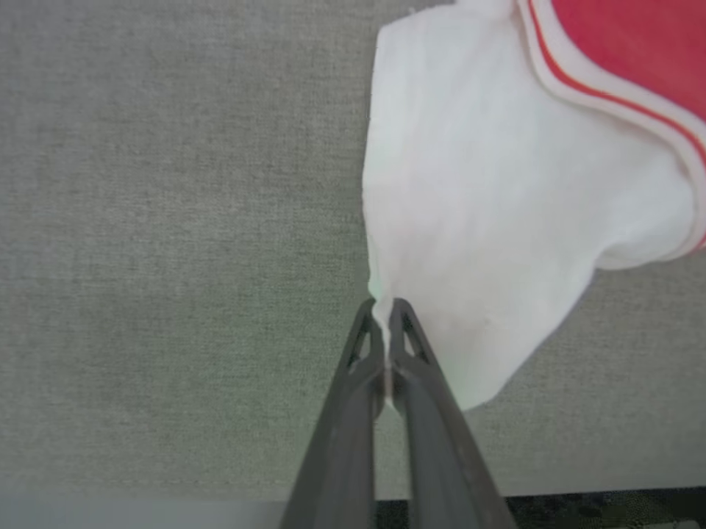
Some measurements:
The point at (x=81, y=314) lies at roughly 152 mm from the camera.
Measured in 3D, the distance from the point at (x=174, y=219) to the point at (x=5, y=329) is 85 mm.
The point at (x=285, y=414) and the point at (x=410, y=92) are 141 mm apart.
The point at (x=410, y=92) lies at roughly 139 mm from the camera.
Seen from the camera, the point at (x=62, y=87) lies at a depth of 141 mm.
The point at (x=214, y=427) and the point at (x=81, y=314) are 70 mm apart.
